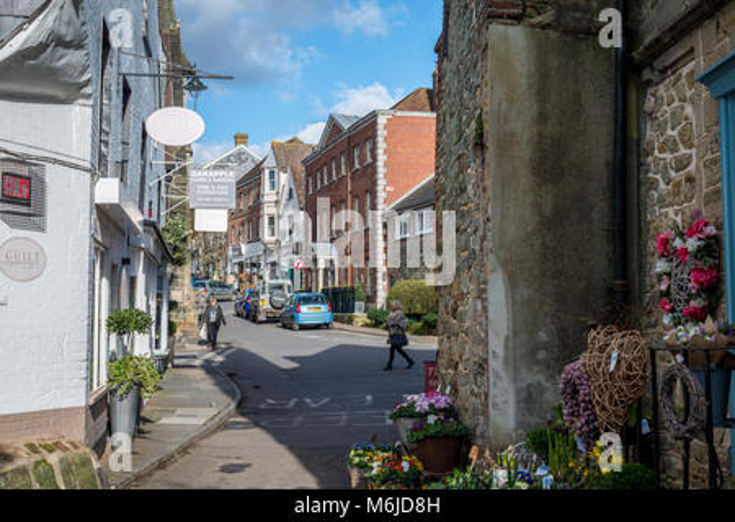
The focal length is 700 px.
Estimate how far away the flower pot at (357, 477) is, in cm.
669.5
